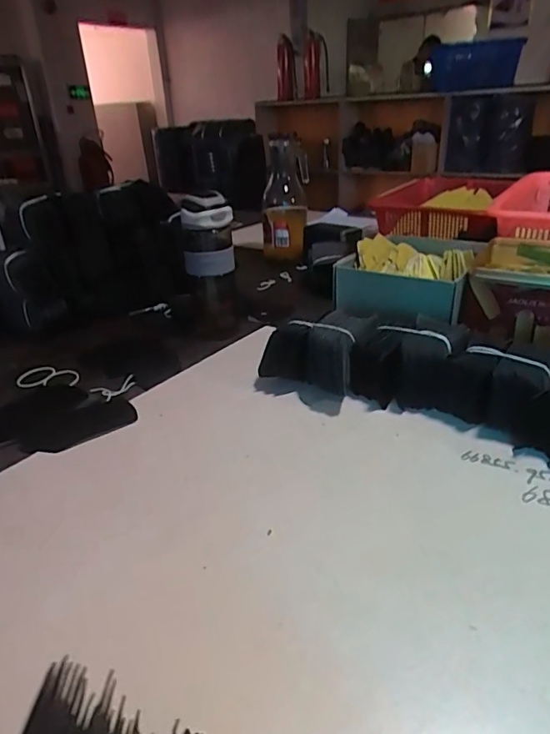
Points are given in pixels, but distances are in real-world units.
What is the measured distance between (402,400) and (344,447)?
111 mm

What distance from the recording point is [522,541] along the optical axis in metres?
0.411

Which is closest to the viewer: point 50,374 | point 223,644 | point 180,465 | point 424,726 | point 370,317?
point 424,726

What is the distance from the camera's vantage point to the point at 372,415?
58.0cm

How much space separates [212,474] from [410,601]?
22.2cm

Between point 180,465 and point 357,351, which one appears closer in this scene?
point 180,465

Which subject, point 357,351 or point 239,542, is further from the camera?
point 357,351

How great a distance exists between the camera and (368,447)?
0.522 m

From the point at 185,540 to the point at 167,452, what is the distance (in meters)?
0.125

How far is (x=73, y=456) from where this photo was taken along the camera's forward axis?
21.63 inches

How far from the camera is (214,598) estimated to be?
0.387 meters

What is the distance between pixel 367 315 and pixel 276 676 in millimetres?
452

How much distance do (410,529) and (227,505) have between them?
16.6 centimetres

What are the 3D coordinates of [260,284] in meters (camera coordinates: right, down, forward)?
(-0.030, -0.169, 1.018)

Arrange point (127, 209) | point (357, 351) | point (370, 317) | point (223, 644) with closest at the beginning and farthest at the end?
point (223, 644) → point (357, 351) → point (370, 317) → point (127, 209)

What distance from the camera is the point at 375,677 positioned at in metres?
0.326

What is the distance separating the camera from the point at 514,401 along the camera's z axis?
1.683 feet

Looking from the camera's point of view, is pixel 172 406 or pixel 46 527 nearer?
pixel 46 527

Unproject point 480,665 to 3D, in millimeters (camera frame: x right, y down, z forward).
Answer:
(136, 197, 327)

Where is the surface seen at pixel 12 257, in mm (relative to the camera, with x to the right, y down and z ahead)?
(-427, -178, 804)

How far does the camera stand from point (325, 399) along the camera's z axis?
2.005 feet

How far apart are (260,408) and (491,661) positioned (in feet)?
1.156

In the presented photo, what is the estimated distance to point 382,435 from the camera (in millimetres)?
543
